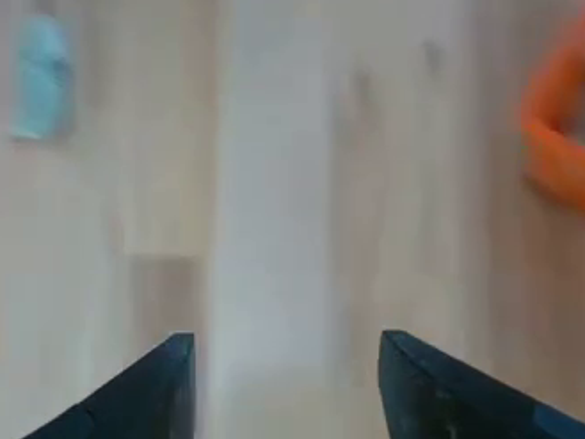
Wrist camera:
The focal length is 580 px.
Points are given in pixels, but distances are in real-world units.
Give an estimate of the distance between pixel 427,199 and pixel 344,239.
Somewhere around 1.3in.
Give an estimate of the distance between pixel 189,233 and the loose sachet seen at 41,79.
Somewhere around 3.5in.
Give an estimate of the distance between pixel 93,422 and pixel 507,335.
Somewhere around 6.3in.
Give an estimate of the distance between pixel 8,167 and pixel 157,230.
Somewhere around 2.9in.
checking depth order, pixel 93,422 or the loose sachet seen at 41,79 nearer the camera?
Pixel 93,422, by the look of it.
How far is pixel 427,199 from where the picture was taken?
The camera is 8.1in from pixel 427,199.
